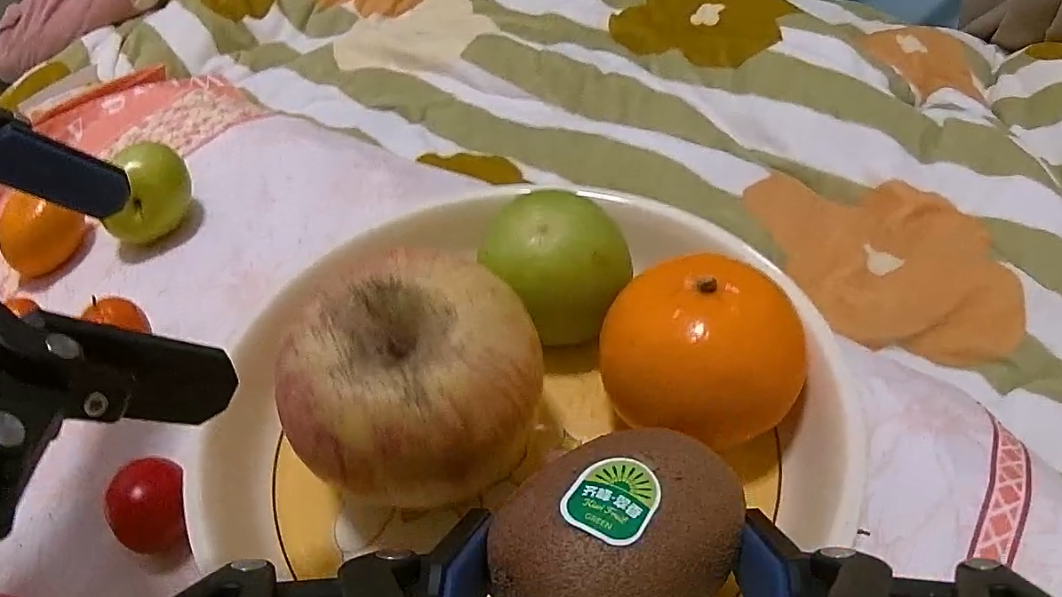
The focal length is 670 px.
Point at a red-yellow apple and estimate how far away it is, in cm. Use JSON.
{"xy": [410, 373], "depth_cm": 15.3}
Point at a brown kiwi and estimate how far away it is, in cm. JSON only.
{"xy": [618, 565], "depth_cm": 11.6}
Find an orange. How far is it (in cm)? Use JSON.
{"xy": [703, 344], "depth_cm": 18.1}
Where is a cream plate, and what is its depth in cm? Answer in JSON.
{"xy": [833, 426], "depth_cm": 18.7}
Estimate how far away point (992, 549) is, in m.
0.189
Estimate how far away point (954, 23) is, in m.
1.113
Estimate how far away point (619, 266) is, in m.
0.216
